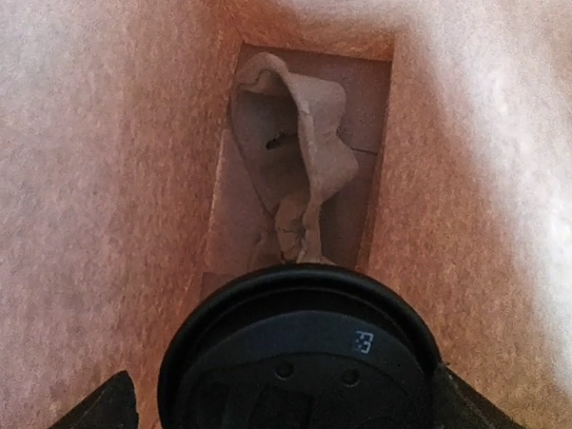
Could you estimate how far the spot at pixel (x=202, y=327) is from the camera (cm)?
8.6
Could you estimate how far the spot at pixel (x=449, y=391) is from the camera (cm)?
8.1
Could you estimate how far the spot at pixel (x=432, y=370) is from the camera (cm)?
8.9
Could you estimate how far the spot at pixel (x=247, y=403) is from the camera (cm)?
8.0
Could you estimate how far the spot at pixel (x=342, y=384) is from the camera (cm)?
7.9
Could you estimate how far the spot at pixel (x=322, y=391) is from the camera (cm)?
7.9
